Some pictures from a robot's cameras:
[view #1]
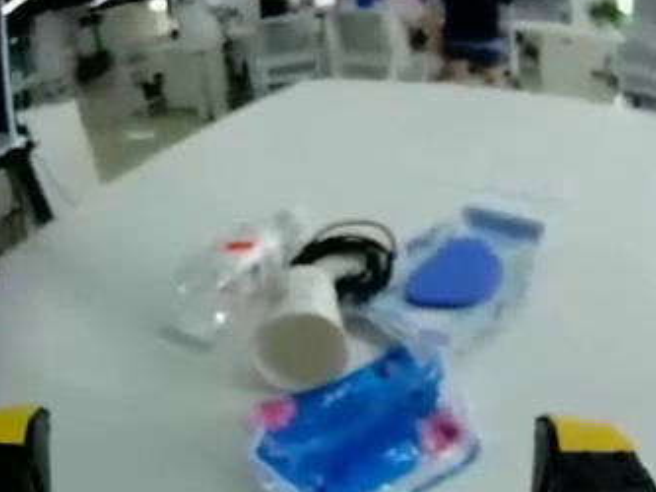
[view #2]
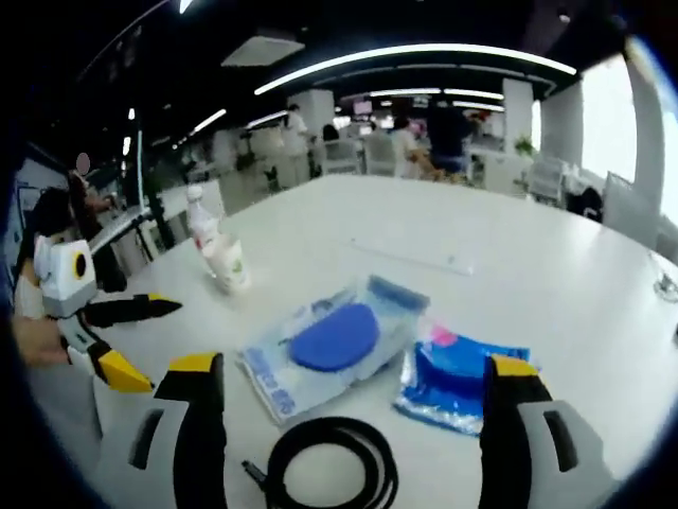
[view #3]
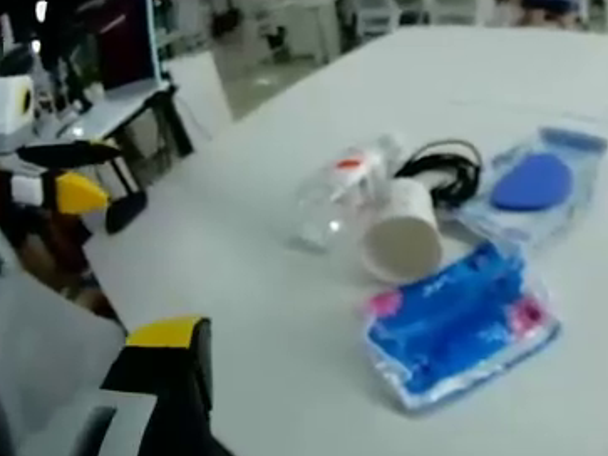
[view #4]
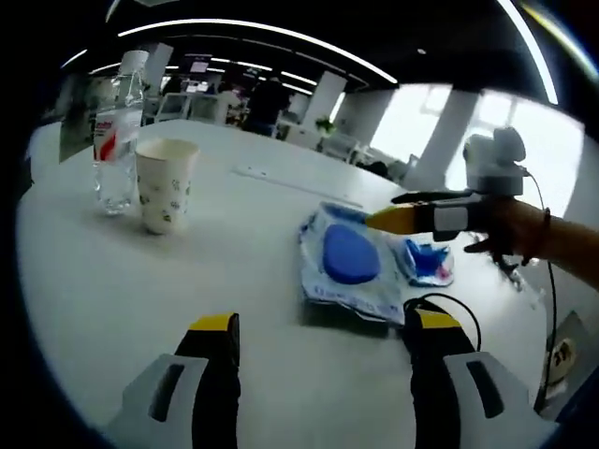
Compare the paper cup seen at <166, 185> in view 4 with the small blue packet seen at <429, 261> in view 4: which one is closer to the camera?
paper cup

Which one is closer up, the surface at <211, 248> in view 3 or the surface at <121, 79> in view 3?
surface at <211, 248> in view 3

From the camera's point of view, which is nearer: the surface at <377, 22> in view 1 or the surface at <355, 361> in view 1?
surface at <355, 361> in view 1

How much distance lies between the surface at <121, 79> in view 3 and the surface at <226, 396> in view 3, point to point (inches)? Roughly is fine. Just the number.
28

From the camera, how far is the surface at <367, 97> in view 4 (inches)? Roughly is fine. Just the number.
176

